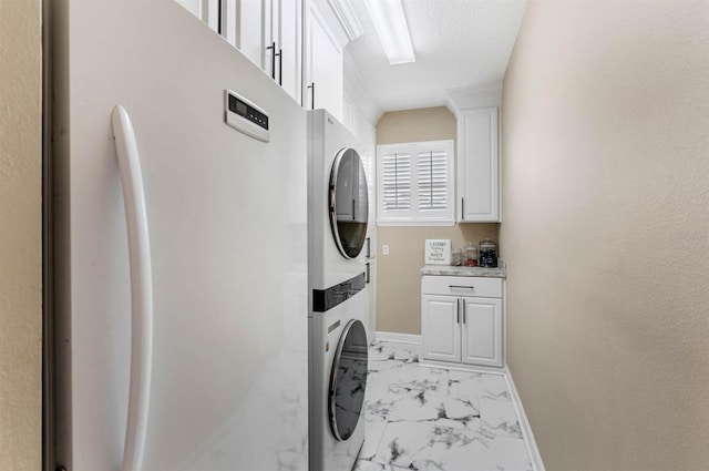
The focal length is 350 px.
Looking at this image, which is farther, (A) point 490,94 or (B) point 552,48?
(A) point 490,94

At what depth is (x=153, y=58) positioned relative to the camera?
551 mm

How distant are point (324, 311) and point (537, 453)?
55.3 inches

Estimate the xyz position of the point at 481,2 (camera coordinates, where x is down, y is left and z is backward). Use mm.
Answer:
(-1397, -762, -2076)

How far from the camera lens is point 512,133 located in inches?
105

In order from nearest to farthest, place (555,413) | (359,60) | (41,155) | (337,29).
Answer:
1. (41,155)
2. (555,413)
3. (337,29)
4. (359,60)

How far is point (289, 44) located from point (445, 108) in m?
2.76

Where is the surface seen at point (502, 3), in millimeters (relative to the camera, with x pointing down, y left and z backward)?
(-1397, -893, -2086)

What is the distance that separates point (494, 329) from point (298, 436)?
8.15 feet

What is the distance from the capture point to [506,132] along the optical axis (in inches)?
118

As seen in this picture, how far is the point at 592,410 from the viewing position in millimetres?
1054

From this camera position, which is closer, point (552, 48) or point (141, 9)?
point (141, 9)

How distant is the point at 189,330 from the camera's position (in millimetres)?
616

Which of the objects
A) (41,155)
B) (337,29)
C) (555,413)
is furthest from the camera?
(337,29)

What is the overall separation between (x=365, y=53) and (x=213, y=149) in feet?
7.77

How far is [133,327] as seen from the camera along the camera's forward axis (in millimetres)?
485

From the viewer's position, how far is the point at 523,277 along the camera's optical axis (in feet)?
7.45

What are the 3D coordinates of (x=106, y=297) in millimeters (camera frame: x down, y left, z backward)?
(86, 343, -479)

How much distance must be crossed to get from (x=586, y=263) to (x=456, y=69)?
2366mm

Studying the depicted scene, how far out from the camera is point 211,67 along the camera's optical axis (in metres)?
0.68

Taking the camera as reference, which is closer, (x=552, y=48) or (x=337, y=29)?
(x=552, y=48)

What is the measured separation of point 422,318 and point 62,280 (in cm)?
309

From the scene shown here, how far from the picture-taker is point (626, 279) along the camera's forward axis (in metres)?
0.85
